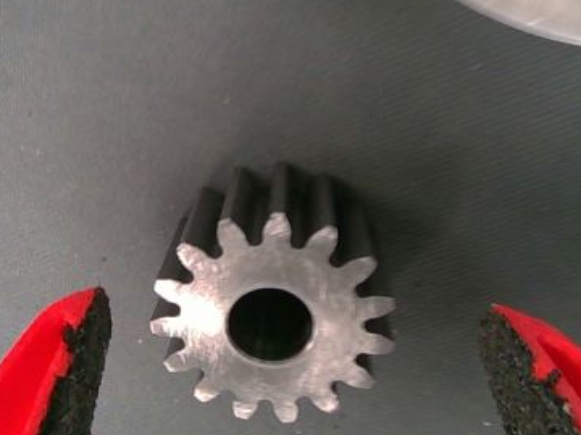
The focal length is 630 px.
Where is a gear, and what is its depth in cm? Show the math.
Pixel: (262, 308)
Edge pixels: (156, 333), (373, 261)
Size in the image = √((373 - 156)² + (333 - 261)²) = 229 px
True size ≈ 3.8 cm
Distance = focal length · true size / size in the image = 630 · 3.8 / 229 = 10.5 cm
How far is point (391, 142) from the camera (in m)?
0.117
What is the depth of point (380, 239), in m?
0.125
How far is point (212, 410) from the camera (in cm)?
14.3
